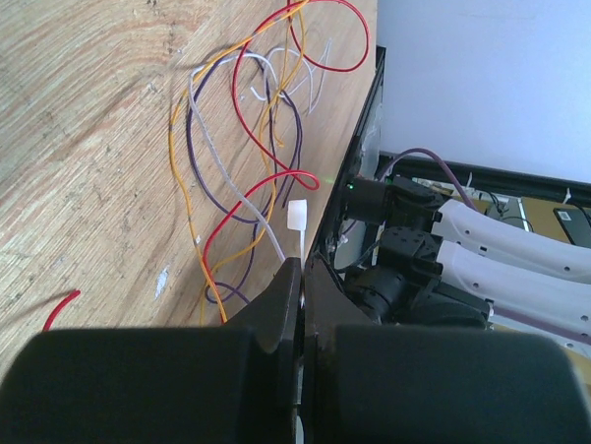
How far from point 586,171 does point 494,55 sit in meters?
0.316

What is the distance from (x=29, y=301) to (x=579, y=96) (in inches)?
31.95

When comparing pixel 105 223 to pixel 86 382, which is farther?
pixel 105 223

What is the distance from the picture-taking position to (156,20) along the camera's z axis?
160 millimetres

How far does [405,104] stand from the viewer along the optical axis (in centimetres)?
77.5

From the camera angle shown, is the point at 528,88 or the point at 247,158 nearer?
the point at 247,158

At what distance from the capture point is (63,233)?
0.138 m

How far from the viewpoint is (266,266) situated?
0.347 m

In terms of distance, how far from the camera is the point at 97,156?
0.479ft

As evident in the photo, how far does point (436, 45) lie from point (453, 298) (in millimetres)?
498

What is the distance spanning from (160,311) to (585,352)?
1.175 feet

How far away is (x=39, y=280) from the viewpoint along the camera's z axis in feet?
0.437

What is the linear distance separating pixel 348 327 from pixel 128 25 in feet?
0.514

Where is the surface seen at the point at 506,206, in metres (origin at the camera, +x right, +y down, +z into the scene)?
(0.502, -0.037, 0.901)

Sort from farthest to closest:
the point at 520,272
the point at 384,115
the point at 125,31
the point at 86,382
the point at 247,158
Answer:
the point at 384,115
the point at 520,272
the point at 247,158
the point at 125,31
the point at 86,382

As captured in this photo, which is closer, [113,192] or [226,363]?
[226,363]

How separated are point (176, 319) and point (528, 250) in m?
0.370

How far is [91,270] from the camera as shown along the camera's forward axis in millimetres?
155

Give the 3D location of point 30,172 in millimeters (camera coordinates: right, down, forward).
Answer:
(-84, -16, 123)

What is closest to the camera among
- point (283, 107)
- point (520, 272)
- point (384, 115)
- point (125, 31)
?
point (125, 31)

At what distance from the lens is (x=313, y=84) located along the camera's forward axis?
365 millimetres

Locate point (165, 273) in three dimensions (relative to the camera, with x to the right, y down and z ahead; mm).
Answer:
(-68, 27, 203)

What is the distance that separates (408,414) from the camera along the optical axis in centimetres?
2.9
